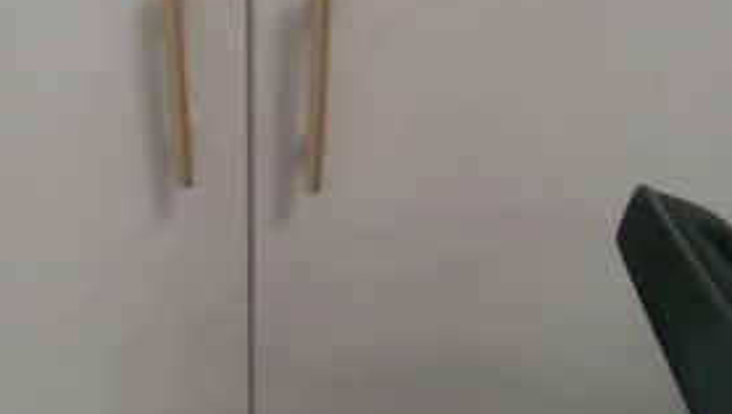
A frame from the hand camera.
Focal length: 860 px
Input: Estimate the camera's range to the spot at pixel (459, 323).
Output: 63.0 cm.
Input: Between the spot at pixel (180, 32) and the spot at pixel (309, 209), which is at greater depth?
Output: The spot at pixel (309, 209).
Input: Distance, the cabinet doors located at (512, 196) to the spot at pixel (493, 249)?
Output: 4.6 cm.
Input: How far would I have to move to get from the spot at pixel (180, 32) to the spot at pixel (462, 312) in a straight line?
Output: 29.6 cm.
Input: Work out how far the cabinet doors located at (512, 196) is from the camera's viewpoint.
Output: 55.7 cm.
